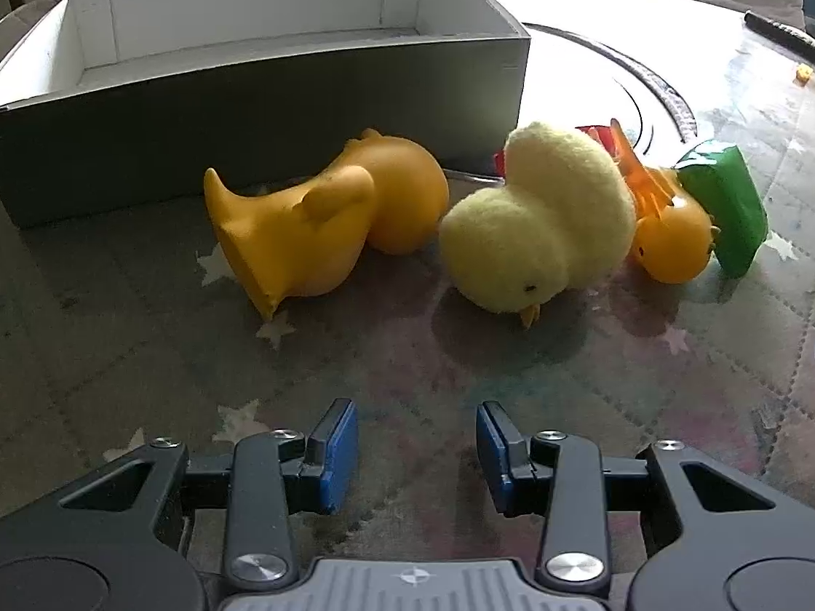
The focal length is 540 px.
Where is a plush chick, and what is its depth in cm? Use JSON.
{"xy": [557, 228], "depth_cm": 18.7}
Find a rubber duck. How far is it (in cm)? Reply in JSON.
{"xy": [294, 241], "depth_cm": 17.8}
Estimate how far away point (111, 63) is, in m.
0.34
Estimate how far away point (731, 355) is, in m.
0.20
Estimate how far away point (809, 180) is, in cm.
31.2
